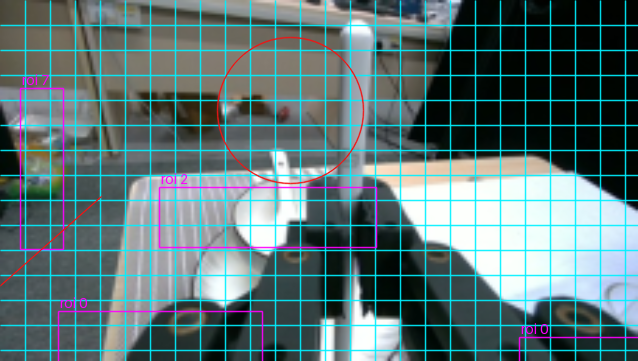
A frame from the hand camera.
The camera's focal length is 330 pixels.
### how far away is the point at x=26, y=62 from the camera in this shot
~1.24 m.

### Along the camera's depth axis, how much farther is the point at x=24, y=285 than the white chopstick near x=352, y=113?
~0.87 m.

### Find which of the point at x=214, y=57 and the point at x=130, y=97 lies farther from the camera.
The point at x=130, y=97.

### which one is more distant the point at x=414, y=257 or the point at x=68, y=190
The point at x=68, y=190.

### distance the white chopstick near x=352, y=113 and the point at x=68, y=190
~1.60 m.

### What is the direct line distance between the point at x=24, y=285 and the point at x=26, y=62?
~0.86 m.

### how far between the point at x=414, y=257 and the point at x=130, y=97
~2.23 m.

